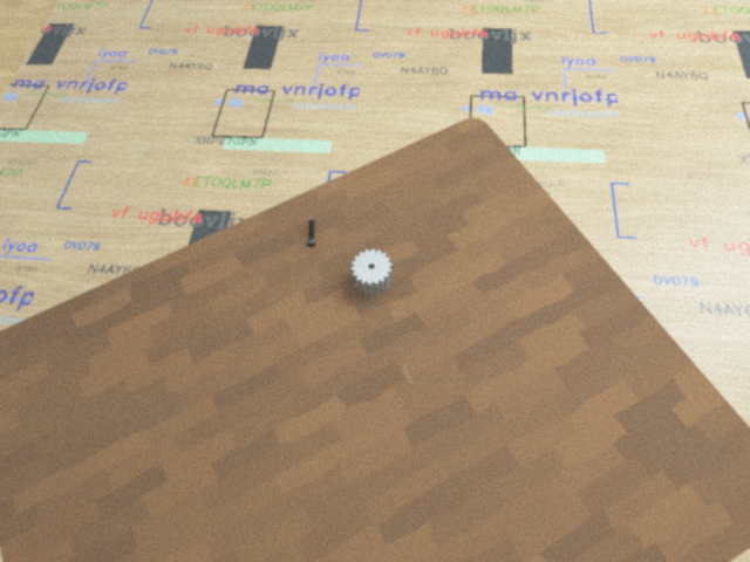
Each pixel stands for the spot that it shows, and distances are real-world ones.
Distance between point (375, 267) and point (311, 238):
6.9 centimeters
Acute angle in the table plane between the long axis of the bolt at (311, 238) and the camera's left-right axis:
88°
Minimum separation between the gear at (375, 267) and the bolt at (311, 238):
4.3 centimeters
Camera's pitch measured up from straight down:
28°
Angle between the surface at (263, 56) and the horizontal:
0°
